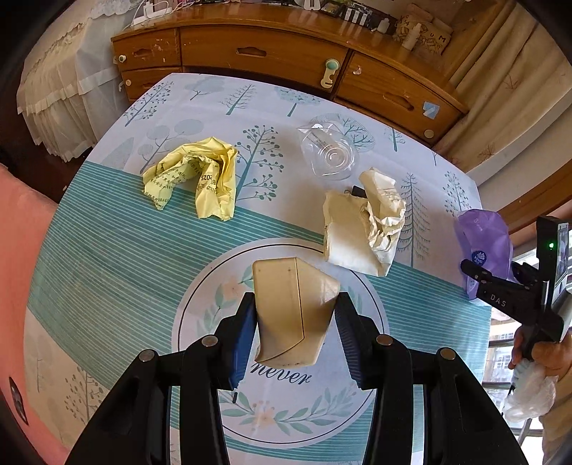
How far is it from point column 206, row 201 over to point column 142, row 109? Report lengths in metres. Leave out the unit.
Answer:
0.262
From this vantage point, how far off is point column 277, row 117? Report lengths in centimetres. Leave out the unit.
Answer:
26.9
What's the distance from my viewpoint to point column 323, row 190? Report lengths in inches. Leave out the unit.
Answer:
9.4
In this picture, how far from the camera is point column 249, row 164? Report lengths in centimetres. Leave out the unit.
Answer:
23.3
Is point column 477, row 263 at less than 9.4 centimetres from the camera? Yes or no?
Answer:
no
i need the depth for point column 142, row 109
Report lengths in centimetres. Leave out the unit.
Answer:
24.0
